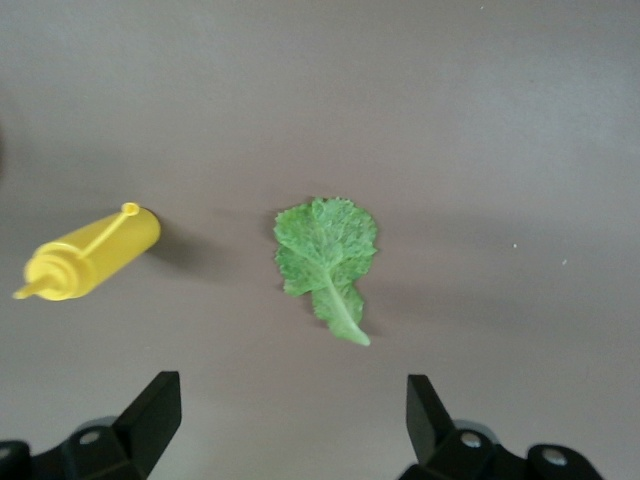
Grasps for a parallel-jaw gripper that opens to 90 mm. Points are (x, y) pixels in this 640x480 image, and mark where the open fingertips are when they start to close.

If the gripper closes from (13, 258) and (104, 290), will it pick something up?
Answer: Yes

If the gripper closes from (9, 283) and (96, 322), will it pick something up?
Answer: No

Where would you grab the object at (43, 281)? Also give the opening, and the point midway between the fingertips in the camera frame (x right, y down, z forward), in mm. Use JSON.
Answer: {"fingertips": [[3, 255], [115, 288]], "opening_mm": 86, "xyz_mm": [-201, 23, 294]}

